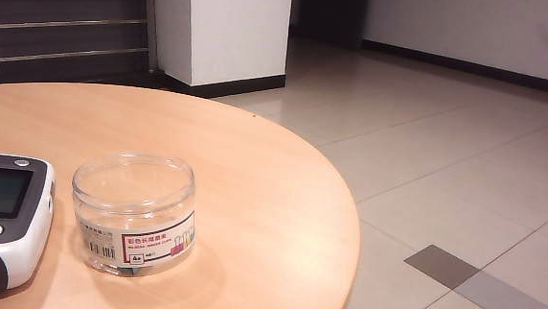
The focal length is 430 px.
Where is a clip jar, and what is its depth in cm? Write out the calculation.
Position in the image: (125, 246)
Endpoints: (76, 214), (194, 214)
Size in pixels = 194 - 76 = 118 px
Physical size ~ 9.1 cm
Depth = focal length * physical size / size in pixels = 430 * 9.1 / 118 = 33.2 cm
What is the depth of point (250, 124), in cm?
67.4
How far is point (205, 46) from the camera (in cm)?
303.8
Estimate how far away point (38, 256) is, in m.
0.339
